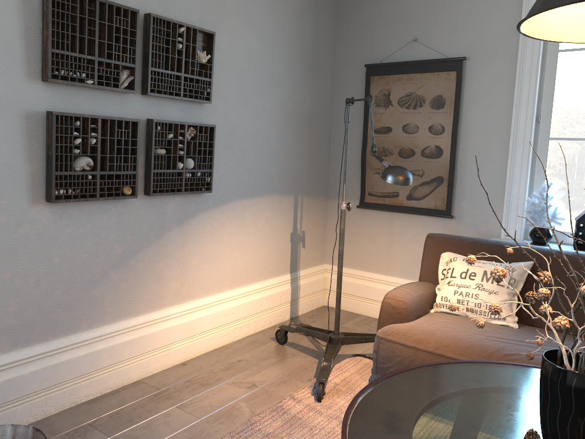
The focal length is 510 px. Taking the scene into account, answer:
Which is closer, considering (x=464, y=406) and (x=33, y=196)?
(x=464, y=406)

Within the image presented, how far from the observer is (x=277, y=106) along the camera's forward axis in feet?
11.9

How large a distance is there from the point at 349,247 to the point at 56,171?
2.52m

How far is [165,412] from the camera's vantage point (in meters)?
2.50

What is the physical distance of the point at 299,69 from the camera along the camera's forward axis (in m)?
3.80

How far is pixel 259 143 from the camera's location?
353 centimetres

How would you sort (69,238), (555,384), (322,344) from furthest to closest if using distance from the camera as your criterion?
1. (322,344)
2. (69,238)
3. (555,384)

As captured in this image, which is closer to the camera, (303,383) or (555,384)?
(555,384)

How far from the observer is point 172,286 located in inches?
119

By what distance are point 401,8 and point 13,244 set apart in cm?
309

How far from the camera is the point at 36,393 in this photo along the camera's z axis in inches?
93.4

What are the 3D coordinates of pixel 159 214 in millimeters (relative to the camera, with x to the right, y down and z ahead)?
(-758, -12, 2890)

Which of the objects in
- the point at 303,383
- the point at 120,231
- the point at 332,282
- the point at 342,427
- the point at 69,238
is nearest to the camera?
the point at 342,427

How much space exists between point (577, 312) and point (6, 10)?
10.1ft

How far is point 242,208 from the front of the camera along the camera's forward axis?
346cm

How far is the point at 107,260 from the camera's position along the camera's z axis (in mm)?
2650

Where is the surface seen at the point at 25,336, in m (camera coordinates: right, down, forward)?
(-1.23, 0.56, 2.34)

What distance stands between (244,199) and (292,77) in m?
1.01

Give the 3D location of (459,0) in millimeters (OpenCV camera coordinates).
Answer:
(1168, -1510, 3555)

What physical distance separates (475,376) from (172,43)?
2236 mm

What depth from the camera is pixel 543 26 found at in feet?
4.82

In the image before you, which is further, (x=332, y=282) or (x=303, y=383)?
(x=332, y=282)

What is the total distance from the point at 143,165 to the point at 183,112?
0.42 metres
